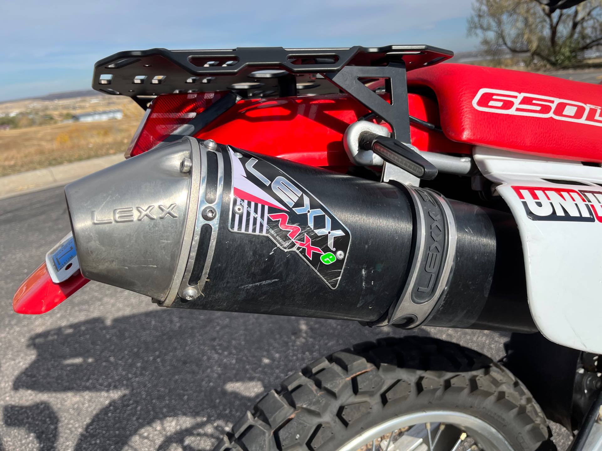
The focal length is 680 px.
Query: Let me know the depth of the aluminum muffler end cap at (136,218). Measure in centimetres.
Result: 55.9 centimetres
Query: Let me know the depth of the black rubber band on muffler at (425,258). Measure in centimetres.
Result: 62.8 centimetres
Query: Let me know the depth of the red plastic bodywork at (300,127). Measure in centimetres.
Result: 71.2 centimetres
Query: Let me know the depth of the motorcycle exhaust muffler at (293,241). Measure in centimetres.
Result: 58.9 centimetres
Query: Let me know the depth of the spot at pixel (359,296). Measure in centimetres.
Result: 63.2 centimetres
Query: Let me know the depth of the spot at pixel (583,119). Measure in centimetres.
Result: 74.0 centimetres
